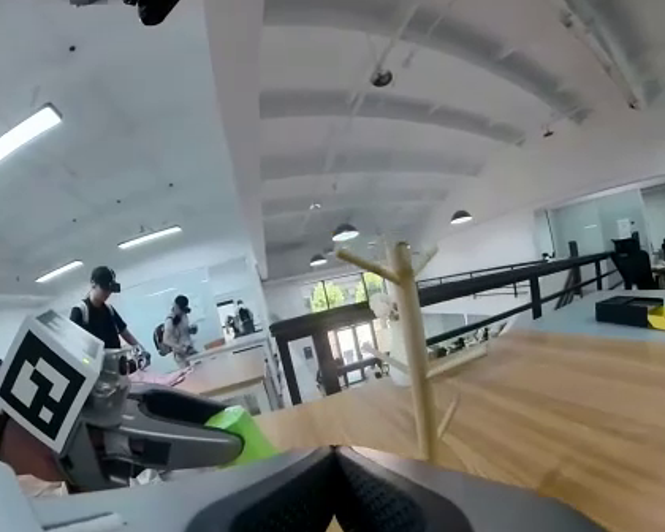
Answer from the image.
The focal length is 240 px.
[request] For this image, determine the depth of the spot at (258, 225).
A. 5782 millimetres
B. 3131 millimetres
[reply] B
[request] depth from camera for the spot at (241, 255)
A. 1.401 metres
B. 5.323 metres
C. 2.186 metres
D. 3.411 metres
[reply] B
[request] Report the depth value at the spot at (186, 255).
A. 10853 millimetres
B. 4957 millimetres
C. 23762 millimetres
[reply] B
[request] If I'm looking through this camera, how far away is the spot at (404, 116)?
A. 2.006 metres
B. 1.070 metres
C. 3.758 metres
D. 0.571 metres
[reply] C
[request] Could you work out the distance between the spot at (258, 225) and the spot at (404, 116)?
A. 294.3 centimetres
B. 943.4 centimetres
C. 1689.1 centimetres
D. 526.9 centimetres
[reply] A
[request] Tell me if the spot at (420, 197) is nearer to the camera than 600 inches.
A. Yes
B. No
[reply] A
